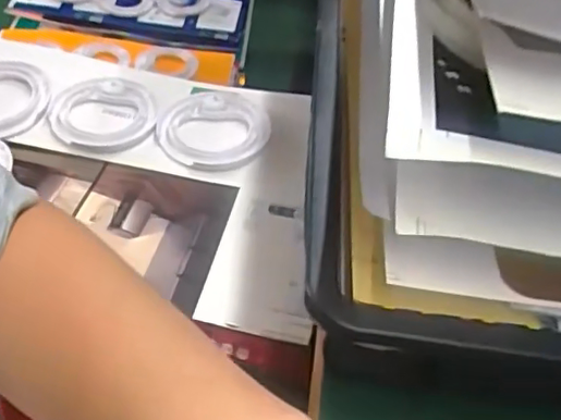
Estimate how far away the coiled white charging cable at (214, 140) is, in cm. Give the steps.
Opposite edges: (154, 130), (271, 130)
Actual span ≈ 14.0 cm
Span in pixels = 271 - 154 = 117 px
Focal length ≈ 640 px
Depth = focal length * actual span / span in pixels = 640 * 14.0 / 117 = 76.6 cm
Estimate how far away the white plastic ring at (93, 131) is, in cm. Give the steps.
Opposite edges: (47, 116), (155, 116)
Actual span ≈ 13.3 cm
Span in pixels = 155 - 47 = 108 px
Depth = focal length * actual span / span in pixels = 640 * 13.3 / 108 = 78.8 cm
